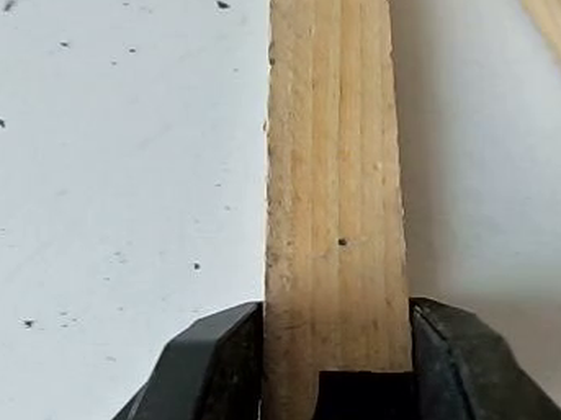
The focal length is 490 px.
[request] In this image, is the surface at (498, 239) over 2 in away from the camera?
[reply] Yes
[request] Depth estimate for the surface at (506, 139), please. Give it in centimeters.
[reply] 12.9 cm
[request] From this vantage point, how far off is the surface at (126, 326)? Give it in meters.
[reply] 0.117 m
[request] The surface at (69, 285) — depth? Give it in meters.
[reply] 0.123 m
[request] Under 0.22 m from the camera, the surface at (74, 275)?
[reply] Yes
